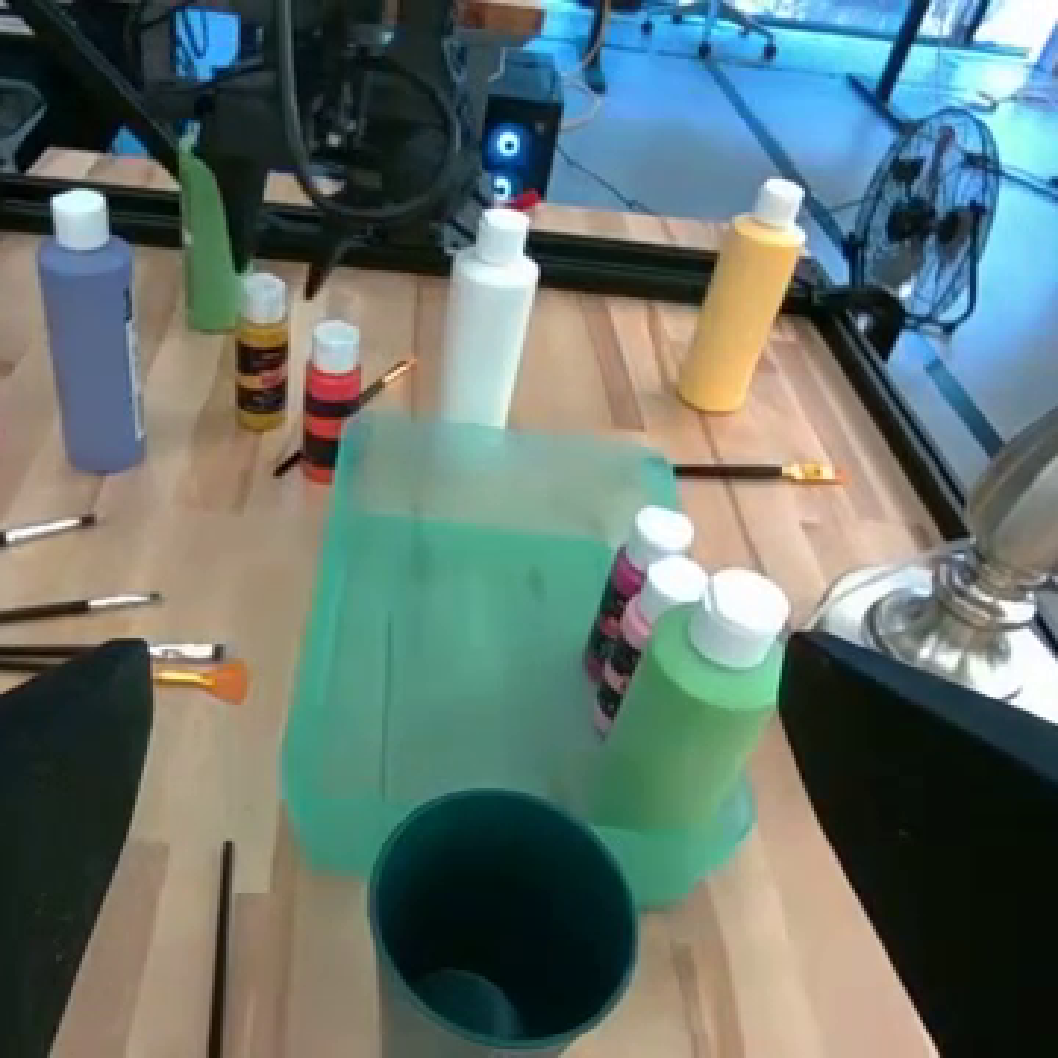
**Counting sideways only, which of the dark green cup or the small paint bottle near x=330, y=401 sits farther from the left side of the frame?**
the dark green cup

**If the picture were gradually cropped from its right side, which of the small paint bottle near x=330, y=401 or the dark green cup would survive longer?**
the small paint bottle

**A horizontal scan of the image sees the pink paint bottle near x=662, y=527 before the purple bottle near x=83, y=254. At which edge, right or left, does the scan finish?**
left

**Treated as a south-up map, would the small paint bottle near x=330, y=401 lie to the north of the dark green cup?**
no

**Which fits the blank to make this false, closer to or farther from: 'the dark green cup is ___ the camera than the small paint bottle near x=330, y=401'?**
farther from

